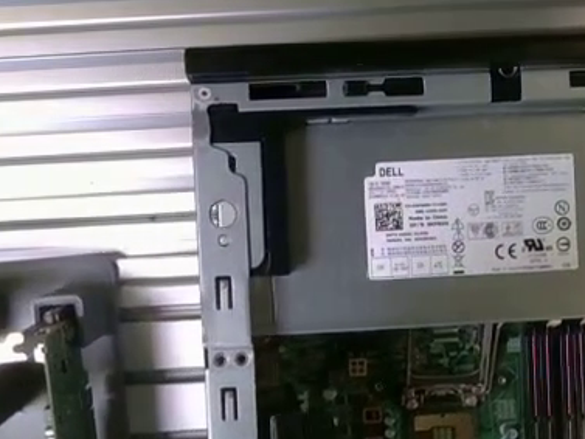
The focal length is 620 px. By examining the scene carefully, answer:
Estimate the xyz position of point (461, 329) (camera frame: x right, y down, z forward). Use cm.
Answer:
(10.1, 6.6, 37.2)

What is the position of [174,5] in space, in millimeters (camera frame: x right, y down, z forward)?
(-72, -131, 377)

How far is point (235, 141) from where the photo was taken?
8.27 inches

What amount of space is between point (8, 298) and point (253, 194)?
229mm

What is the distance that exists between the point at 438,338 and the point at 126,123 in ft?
0.76

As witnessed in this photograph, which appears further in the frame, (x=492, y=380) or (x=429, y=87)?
(x=492, y=380)

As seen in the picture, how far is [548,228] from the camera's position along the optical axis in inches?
9.08

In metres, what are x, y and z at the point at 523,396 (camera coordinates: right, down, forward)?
(0.139, 0.107, 0.374)

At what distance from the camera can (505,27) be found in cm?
38.7

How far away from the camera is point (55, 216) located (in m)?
0.37

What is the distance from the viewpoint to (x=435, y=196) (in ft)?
0.75

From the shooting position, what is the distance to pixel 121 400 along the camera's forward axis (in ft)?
1.21

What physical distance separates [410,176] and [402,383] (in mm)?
182

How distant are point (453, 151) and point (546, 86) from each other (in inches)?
1.49

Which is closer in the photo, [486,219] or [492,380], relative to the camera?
[486,219]

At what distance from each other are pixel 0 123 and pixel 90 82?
6.1 centimetres

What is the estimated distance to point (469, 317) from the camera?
8.96 inches

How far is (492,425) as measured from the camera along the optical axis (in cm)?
37.3

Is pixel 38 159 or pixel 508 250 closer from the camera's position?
pixel 508 250

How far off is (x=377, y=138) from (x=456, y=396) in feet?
0.68

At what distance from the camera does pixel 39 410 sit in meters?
0.36
